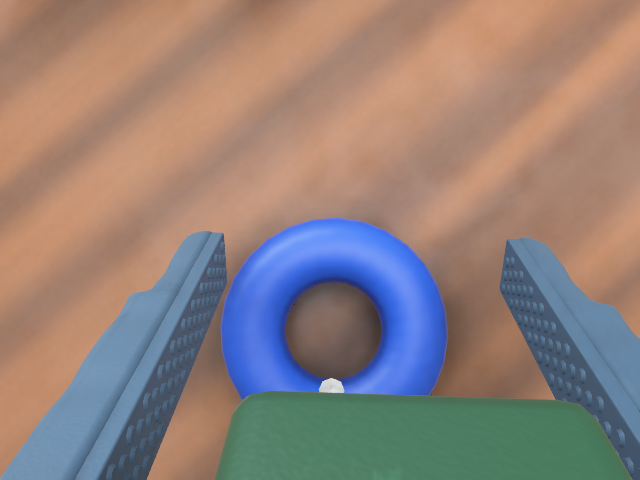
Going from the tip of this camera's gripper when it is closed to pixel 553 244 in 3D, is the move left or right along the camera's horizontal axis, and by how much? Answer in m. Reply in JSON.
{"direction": "right", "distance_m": 0.070}

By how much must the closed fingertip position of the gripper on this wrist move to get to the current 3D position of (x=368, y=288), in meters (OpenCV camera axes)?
(0.003, 0.010, 0.017)

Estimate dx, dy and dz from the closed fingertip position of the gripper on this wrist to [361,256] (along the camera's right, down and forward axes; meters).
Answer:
(0.001, -0.001, 0.014)

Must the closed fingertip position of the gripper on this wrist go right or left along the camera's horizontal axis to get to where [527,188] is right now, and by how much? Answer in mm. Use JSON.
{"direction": "right", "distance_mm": 62}

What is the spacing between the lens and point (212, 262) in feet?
0.50

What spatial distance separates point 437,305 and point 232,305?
6.6cm

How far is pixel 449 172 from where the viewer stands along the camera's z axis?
0.674 feet

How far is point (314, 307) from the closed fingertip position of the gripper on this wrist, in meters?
0.04

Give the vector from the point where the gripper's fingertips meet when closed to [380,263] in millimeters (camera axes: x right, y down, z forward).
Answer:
(7, 1, 13)

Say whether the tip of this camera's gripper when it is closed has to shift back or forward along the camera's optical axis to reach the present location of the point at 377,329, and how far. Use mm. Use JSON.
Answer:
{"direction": "forward", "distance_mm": 32}

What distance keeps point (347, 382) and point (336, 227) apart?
50 millimetres

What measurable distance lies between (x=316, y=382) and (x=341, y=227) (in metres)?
0.05

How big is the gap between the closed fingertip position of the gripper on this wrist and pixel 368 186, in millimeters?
46

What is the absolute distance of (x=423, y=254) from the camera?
0.20 metres

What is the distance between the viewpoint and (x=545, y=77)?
0.21 metres

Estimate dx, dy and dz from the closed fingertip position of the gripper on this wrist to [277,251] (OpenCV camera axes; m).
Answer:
(-0.026, -0.002, 0.016)

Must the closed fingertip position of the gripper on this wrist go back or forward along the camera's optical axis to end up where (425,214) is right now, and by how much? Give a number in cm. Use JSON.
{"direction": "forward", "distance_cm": 3.6}

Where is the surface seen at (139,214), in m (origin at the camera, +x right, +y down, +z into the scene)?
(-0.066, -0.009, 0.208)

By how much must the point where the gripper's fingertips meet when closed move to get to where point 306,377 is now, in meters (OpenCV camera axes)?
(-0.017, 0.038, 0.017)

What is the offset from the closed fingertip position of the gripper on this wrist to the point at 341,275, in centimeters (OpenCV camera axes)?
(-0.6, 0.5, 1.7)
